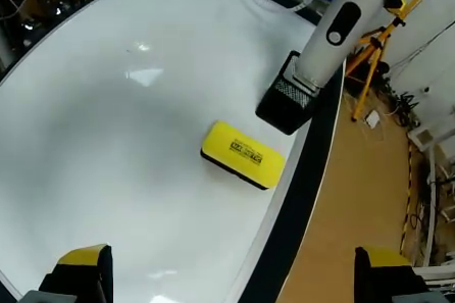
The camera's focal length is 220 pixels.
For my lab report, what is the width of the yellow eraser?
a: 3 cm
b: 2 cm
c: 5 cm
c: 5 cm
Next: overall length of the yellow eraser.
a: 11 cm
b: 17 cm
a: 11 cm
